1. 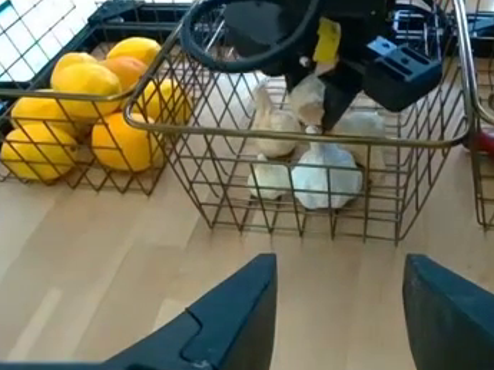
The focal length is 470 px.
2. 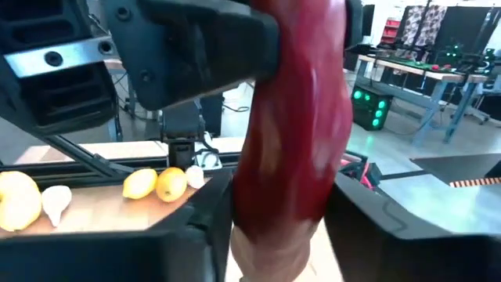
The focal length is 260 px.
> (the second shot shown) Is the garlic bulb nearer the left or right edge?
left
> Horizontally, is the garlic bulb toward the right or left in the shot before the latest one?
right
